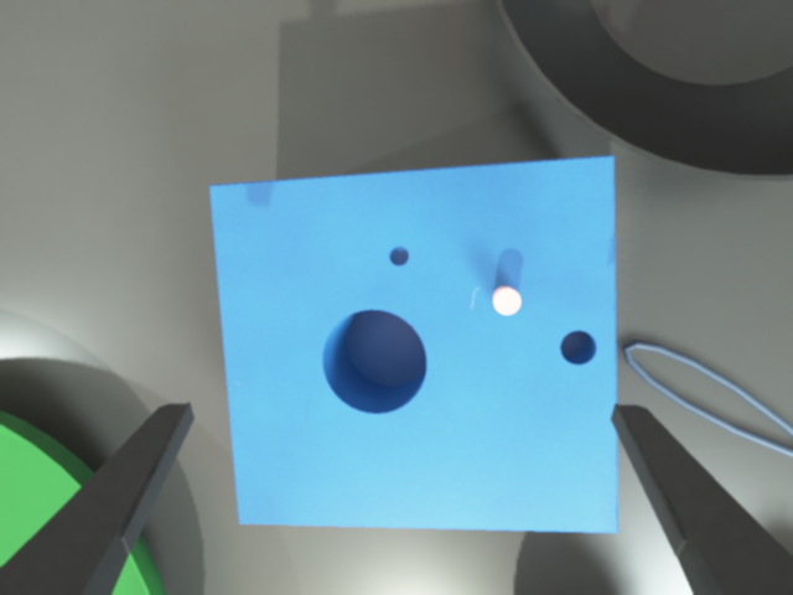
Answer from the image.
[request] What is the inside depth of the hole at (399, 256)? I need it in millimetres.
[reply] 3
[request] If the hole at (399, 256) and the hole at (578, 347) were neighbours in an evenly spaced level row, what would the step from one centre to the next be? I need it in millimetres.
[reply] 54
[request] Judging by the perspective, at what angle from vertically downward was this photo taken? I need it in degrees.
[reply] 10
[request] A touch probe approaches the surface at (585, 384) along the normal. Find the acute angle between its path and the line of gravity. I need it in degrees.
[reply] 0
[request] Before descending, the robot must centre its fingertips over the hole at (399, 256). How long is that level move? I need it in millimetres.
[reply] 33
